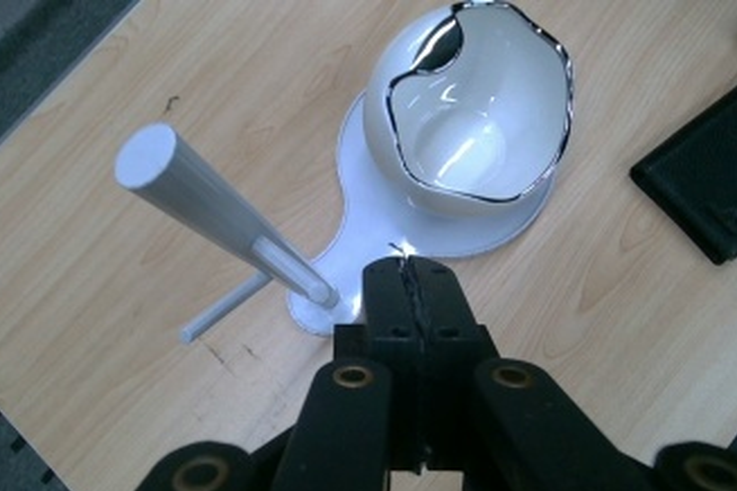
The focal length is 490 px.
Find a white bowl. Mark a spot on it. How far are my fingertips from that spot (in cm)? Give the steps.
Where the fingertips would meet: at (398, 298), depth: about 11.2 cm
White bowl: at (467, 97), depth: about 37.1 cm
Forward = object depth - fingertip depth = 37.1 - 11.2 = 25.9 cm
Right of the fingertips: about 7.8 cm
Down from the fingertips: about -13.7 cm
Straight-line distance = sqrt(forward^2 + right^2 + down^2) = sqrt(25.9^2 + 7.8^2 + (-13.7)^2) = 30.3 cm
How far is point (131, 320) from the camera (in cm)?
38.3
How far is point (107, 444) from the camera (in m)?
0.36
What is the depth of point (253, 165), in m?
0.40
